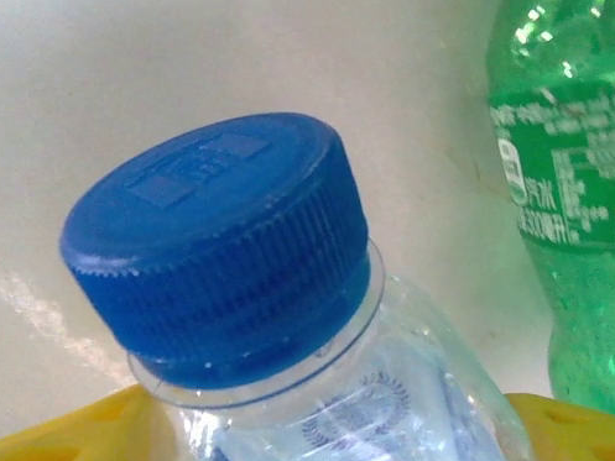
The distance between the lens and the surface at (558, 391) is 109 mm.
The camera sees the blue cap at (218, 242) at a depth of 62 mm.
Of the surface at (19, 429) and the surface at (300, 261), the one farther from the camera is the surface at (19, 429).
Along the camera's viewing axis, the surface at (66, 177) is 96 mm out.
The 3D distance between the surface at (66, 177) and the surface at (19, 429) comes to 60 mm.
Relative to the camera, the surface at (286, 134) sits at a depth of 77 mm.
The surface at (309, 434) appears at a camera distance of 74 mm.
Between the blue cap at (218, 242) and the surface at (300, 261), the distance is 11 mm.
